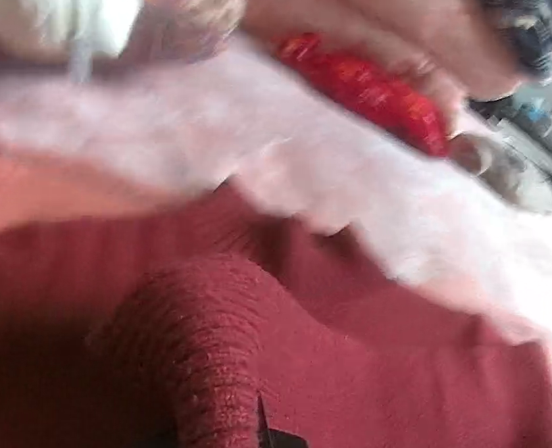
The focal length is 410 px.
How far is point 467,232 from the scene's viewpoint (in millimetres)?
437

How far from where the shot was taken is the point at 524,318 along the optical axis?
0.368 metres

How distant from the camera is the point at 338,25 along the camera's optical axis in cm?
60.7

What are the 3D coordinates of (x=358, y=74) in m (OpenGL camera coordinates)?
(0.126, 0.222, -0.563)

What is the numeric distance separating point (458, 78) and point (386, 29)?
155mm

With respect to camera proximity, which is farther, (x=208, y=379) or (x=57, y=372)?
(x=57, y=372)

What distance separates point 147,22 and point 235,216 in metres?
0.192

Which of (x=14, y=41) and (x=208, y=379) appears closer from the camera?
(x=208, y=379)

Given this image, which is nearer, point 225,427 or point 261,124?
point 225,427

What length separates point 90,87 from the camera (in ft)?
1.155

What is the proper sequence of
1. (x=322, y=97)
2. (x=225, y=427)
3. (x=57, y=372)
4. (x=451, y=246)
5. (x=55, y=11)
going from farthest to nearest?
(x=322, y=97)
(x=451, y=246)
(x=55, y=11)
(x=57, y=372)
(x=225, y=427)

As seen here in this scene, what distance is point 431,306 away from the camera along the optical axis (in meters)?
0.294

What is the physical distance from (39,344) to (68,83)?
292 mm

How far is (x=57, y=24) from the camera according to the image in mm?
235

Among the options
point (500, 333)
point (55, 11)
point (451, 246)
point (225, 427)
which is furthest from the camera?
point (451, 246)

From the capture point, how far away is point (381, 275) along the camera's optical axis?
0.293 metres

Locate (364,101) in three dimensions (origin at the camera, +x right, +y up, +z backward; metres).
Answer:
(0.126, 0.174, -0.543)

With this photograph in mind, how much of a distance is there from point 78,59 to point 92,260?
0.552 feet

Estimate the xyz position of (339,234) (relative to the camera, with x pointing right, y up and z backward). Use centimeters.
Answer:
(4.8, -0.7, -30.4)

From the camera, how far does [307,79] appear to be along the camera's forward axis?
561 millimetres

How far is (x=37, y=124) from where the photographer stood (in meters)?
0.286

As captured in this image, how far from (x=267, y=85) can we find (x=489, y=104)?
0.716 meters

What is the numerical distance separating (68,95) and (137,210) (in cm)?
16.8
